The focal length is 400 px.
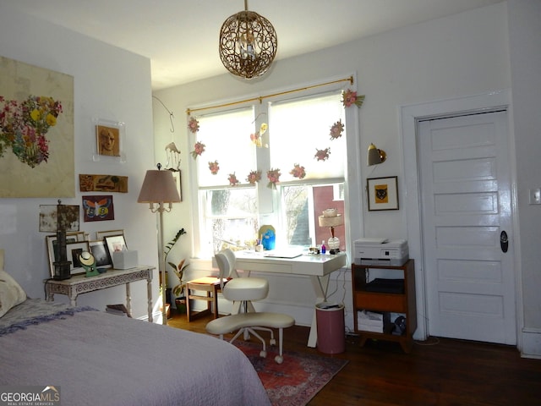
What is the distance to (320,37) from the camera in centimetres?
386

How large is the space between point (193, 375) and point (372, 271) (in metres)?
2.69

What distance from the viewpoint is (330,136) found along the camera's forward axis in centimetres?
411

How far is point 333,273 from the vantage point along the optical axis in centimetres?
407

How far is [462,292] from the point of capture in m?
3.61

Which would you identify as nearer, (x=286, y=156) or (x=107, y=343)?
(x=107, y=343)

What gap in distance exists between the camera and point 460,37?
3.49 m

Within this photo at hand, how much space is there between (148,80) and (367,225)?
2.75m

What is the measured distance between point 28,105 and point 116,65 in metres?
1.07

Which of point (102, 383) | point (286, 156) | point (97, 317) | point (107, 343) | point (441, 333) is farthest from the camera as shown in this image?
point (286, 156)

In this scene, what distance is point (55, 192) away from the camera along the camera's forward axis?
333 centimetres

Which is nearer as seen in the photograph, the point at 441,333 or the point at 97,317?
the point at 97,317

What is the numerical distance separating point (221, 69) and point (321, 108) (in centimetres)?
134

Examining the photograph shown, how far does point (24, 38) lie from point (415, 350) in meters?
4.12

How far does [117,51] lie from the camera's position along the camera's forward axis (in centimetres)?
397

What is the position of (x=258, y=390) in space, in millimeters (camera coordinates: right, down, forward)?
(-53, 808, 1725)

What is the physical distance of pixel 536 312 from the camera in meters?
3.15

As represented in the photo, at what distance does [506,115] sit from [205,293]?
365cm

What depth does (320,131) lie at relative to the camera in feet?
13.7

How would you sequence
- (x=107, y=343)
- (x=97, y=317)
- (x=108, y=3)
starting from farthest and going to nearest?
(x=108, y=3) → (x=97, y=317) → (x=107, y=343)

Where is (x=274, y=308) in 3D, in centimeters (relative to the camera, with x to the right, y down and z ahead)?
(4, 117, 445)

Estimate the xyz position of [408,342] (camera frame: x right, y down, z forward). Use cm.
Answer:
(116, 116, 334)

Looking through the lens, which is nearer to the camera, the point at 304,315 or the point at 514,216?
the point at 514,216
